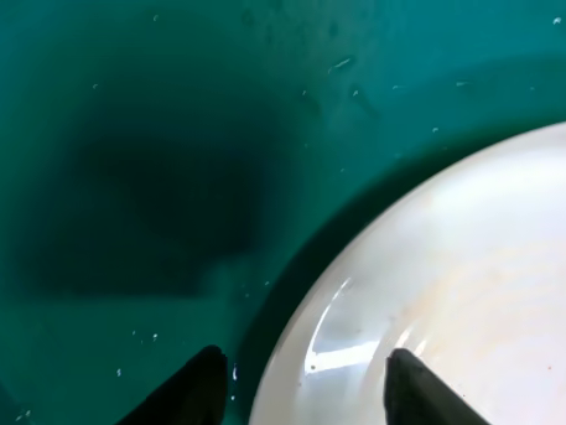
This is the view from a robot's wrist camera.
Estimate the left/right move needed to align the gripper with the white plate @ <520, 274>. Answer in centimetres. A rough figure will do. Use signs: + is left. -7
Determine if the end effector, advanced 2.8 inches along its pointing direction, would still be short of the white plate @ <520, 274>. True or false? false
